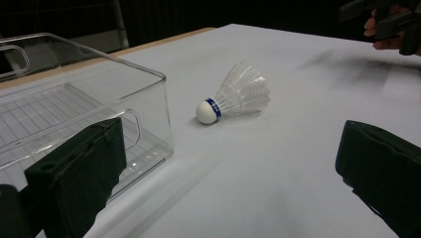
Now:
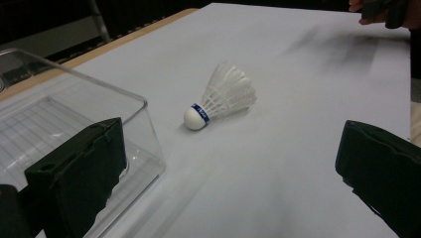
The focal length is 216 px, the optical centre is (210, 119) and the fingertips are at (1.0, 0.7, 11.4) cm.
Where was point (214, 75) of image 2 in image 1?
[230, 74]
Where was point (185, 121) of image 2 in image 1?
[197, 114]
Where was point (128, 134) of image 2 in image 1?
[141, 111]
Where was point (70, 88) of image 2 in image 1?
[91, 77]
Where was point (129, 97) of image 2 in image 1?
[149, 74]
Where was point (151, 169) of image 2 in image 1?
[158, 152]
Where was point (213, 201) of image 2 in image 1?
[217, 189]
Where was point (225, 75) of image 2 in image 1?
[241, 74]
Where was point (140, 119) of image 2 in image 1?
[156, 92]
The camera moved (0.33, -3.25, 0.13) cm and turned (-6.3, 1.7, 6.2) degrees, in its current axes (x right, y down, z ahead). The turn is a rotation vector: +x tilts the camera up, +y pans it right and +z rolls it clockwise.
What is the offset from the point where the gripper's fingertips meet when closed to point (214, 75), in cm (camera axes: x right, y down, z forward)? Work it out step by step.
Match in image 1: (230, 74)
Lens distortion: small
Without the rotation = (230, 74) rotated by (6.3, -1.7, -6.2) degrees = (218, 47)
Disparity in y = 47 - 75 = -28 px
Pixels from centre = 47 - 119 = -72 px
Depth = (focal length · move down - pixels from centre · move ahead) / disparity = (216 · (-3.25) - (-72) · 0.13) / (-28) = (-702 - (-9.36)) / (-28) = -692.64 / (-28) = 24.7 cm
Right of the camera = (x - centre x) · depth / focal length = (214 - 210) · 24.7 / 216 = 0.5 cm
Down from the camera = (y - centre y) · depth / focal length = (75 - 119) · 24.7 / 216 = -5.0 cm
Offset = (right, down, depth) - fingertips = (0.5, -5.0, 24.7) - (1.0, 0.7, 11.4) = (-0.5, -5.7, 13.3) cm
If I closed now, would that point be between the fingertips? no
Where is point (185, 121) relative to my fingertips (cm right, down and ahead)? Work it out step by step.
Match in image 1: (197, 114)
Lens distortion: small
Without the rotation = (197, 114) rotated by (6.3, -1.7, -6.2) degrees = (189, 92)
Disparity in y = 92 - 121 = -29 px
Pixels from centre = 92 - 119 = -27 px
Depth = (focal length · move down - pixels from centre · move ahead) / disparity = (216 · (-3.25) - (-27) · 0.13) / (-29) = (-702 - (-3.51)) / (-29) = -698.49 / (-29) = 24.1 cm
Right of the camera = (x - centre x) · depth / focal length = (185 - 210) · 24.1 / 216 = -2.8 cm
Down from the camera = (y - centre y) · depth / focal length = (121 - 119) · 24.1 / 216 = 0.2 cm
Offset = (right, down, depth) - fingertips = (-2.8, 0.2, 24.1) - (1.0, 0.7, 11.4) = (-3.8, -0.5, 12.7) cm
If I closed now, would that point be between the fingertips? no
